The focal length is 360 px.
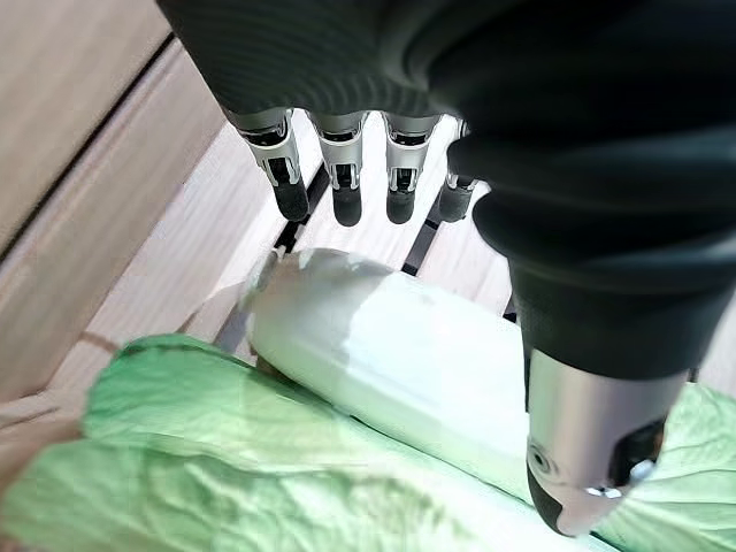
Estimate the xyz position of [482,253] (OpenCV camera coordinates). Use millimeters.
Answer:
(77, -32, 258)

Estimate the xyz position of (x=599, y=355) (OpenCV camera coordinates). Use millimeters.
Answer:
(41, 11, 67)

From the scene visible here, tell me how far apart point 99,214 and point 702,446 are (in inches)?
11.68

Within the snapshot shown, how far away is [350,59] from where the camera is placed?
6.9cm

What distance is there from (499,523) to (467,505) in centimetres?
1.5

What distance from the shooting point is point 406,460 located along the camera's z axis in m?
0.174

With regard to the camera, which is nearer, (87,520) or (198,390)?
(87,520)

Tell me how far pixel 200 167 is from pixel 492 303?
0.209 meters

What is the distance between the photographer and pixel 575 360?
7.0cm

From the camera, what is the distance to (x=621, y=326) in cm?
6.1

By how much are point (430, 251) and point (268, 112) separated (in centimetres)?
16.0

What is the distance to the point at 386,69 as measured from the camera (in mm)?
68

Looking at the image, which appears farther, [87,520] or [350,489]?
[350,489]

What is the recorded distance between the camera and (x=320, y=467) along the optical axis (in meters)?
0.161

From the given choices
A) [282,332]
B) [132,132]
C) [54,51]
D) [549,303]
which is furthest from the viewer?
[282,332]

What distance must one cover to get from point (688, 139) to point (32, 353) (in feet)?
0.693

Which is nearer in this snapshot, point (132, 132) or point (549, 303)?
point (549, 303)

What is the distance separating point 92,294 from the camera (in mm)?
175

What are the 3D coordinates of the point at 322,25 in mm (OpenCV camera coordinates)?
(-9, -48, 64)

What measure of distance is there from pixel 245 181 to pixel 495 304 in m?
0.186

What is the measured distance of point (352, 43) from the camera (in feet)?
0.211

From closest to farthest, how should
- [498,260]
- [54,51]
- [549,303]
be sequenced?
[549,303] → [54,51] → [498,260]

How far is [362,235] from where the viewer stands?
0.789 feet
